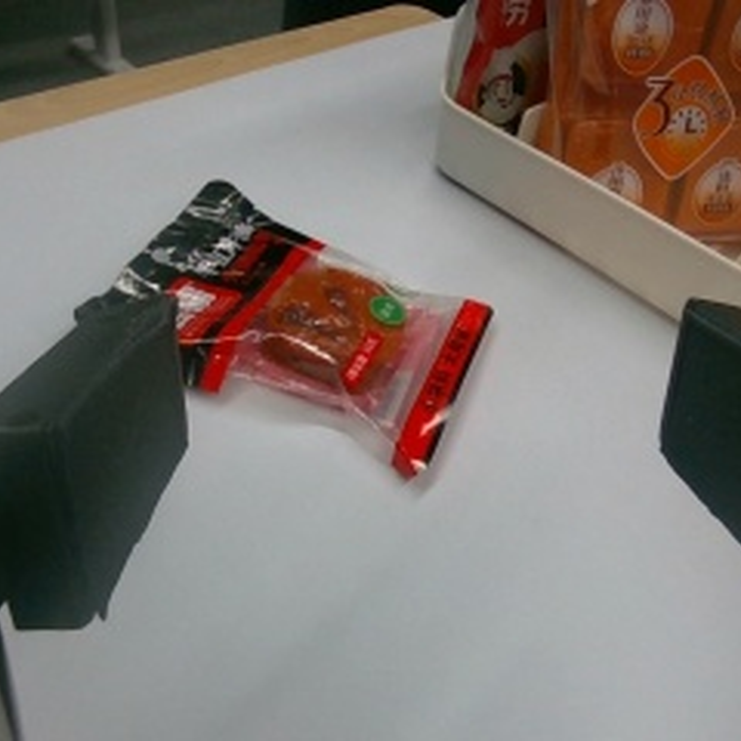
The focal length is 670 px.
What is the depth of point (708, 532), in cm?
26.8
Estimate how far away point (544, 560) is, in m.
0.247
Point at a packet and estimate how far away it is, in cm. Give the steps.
Pixel: (297, 319)
Opposite edges: (141, 253), (454, 400)
Apparent size = sqrt((454 - 141)^2 + (400 - 253)^2) = 346 px
Physical size: about 15.5 cm
Depth = focal length * physical size / apparent size = 670 * 15.5 / 346 = 30.0 cm
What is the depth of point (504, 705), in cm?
21.0
